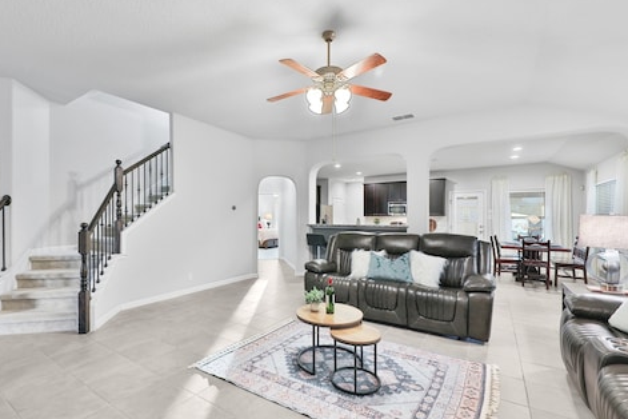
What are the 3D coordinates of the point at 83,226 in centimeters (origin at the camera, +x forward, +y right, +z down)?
(343, -262, 19)

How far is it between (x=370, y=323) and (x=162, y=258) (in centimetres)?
317

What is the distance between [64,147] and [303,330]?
15.1 feet

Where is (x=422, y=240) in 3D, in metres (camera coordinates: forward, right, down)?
(4.50, 1.44, 0.43)

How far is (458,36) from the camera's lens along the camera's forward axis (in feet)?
9.59

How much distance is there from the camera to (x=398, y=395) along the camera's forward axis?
239 cm

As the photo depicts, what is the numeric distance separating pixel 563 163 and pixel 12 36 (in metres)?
10.4

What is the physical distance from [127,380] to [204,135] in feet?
13.6

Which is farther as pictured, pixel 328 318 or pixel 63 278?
pixel 63 278

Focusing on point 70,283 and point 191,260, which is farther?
point 191,260

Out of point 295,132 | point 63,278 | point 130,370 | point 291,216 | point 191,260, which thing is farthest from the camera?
point 291,216

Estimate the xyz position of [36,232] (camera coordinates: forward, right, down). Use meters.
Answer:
(4.21, -3.92, 0.33)

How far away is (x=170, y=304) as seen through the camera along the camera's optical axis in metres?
4.50

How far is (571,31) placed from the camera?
2721 mm

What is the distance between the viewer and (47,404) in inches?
81.6

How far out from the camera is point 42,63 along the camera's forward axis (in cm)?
325

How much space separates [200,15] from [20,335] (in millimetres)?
3765

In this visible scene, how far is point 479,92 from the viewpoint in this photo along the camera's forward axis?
4.32m

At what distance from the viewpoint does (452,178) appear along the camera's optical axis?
970 centimetres

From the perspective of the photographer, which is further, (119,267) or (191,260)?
(191,260)

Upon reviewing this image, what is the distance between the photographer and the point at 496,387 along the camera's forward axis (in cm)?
259

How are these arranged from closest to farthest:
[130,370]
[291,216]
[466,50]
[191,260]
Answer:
[130,370] → [466,50] → [191,260] → [291,216]

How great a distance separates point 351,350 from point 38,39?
4106 millimetres
